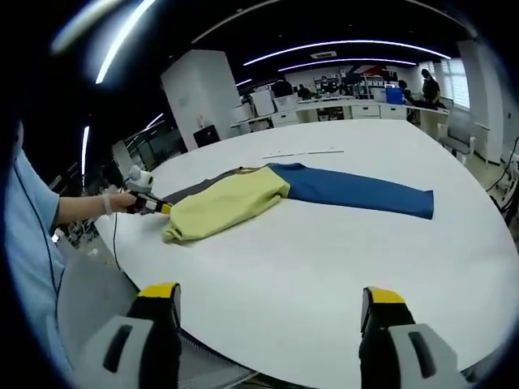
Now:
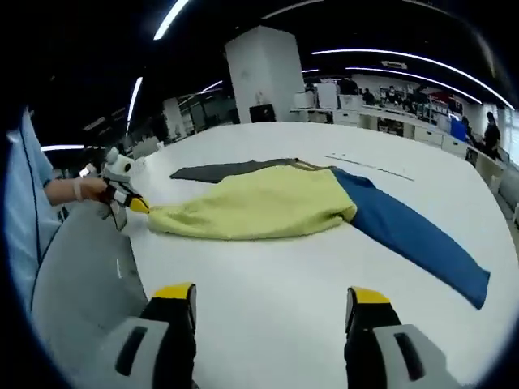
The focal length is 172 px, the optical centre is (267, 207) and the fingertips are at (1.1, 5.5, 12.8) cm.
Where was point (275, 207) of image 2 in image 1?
[229, 205]
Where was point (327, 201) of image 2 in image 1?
[266, 188]
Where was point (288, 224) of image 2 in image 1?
[240, 213]
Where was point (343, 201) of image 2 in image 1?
[278, 184]
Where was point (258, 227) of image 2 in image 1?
[218, 223]
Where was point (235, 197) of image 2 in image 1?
[198, 207]
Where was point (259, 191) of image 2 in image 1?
[214, 199]
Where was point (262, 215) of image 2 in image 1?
[220, 213]
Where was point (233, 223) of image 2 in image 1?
[199, 226]
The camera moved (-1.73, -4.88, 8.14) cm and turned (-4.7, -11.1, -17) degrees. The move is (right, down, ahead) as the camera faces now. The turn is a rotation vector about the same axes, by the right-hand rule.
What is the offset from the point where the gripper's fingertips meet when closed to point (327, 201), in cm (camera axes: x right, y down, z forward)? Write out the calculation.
In image 1: (266, 188)
Lens distortion: small
Without the rotation = (266, 188) rotated by (4.7, 11.1, 17) degrees = (307, 179)
Shift in y = 179 - 201 = -22 px
Pixels from centre = 179 - 207 = -28 px
Depth = (focal length · move down - pixels from centre · move ahead) / shift = (172 · (-4.88) - (-28) · 8.14) / (-22) = (-839.36 - (-227.92)) / (-22) = -611.44 / (-22) = 27.8 cm
Right of the camera ≈ 10.0 cm
Down from the camera ≈ -1.0 cm
Offset = (right, down, depth) - fingertips = (10.0, -1.0, 27.8) - (1.1, 5.5, 12.8) = (8.9, -6.5, 15.0) cm
Would the fingertips close on that exact spot? no
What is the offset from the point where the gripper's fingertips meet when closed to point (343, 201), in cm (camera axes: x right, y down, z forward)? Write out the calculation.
In image 1: (278, 184)
Lens distortion: too large to triangulate
Depth ≈ 26.3 cm
Right of the camera ≈ 12.4 cm
Down from the camera ≈ -1.0 cm
Offset = (right, down, depth) - fingertips = (12.4, -1.0, 26.3) - (1.1, 5.5, 12.8) = (11.3, -6.5, 13.5) cm
Would the fingertips close on that exact spot? no
